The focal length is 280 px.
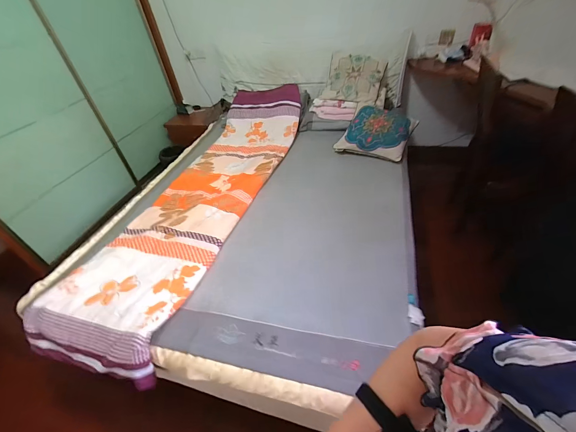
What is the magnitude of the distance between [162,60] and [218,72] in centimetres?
51.9

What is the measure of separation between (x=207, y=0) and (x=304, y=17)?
747 millimetres

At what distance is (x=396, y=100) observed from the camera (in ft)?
6.60

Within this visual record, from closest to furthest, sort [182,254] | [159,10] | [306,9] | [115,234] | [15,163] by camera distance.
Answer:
1. [182,254]
2. [115,234]
3. [15,163]
4. [306,9]
5. [159,10]

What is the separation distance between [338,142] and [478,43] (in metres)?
0.98

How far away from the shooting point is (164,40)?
2252 millimetres

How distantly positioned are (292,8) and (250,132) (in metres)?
0.91

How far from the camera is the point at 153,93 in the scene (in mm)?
2378

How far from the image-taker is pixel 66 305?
1038 mm

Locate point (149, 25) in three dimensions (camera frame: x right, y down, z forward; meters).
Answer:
(-1.083, -1.490, 2.188)

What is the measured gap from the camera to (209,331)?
0.94 metres

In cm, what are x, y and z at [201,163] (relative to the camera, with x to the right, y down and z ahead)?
(-54.1, -32.5, 174.3)

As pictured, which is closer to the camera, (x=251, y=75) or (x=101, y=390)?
(x=101, y=390)

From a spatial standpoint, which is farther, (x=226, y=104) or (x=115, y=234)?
(x=226, y=104)

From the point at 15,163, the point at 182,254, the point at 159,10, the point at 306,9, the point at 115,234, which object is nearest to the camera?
the point at 182,254

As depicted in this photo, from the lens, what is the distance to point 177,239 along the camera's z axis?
4.041 ft

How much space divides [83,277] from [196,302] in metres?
0.50

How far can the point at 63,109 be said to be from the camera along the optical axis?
1722mm

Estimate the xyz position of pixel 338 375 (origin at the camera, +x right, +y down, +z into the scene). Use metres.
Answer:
(0.146, 0.458, 0.804)

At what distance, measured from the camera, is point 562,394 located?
0.460 feet

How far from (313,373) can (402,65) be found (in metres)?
1.96

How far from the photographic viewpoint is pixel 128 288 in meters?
1.07

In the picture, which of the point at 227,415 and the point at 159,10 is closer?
the point at 227,415
